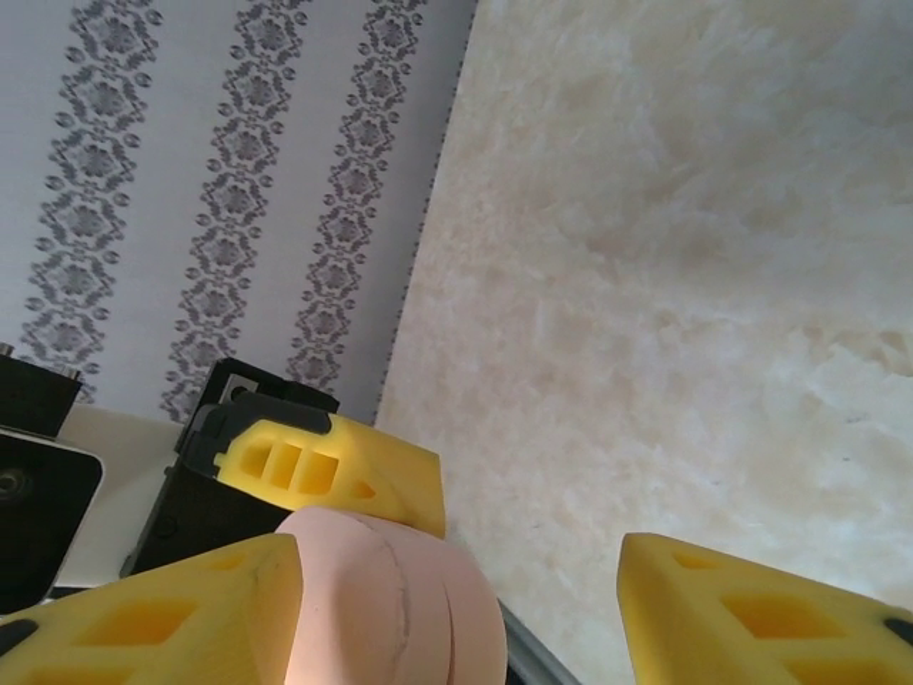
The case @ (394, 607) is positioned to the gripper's left.
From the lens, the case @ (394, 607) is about 95mm away.
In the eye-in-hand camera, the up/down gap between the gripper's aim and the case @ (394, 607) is 9mm down.
